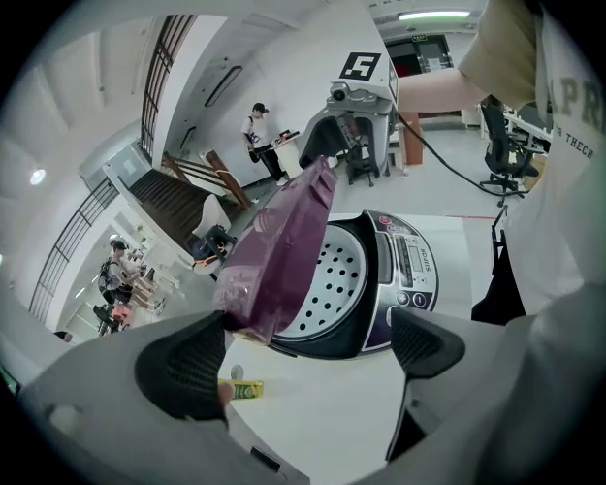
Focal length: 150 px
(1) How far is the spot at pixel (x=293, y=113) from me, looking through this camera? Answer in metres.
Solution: 2.136 m.
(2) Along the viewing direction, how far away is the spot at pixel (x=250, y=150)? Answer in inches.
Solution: 92.7 in.
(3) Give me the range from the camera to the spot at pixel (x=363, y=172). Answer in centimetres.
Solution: 217.7 cm.
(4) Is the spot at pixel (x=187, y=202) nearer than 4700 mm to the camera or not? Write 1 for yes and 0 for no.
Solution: 1
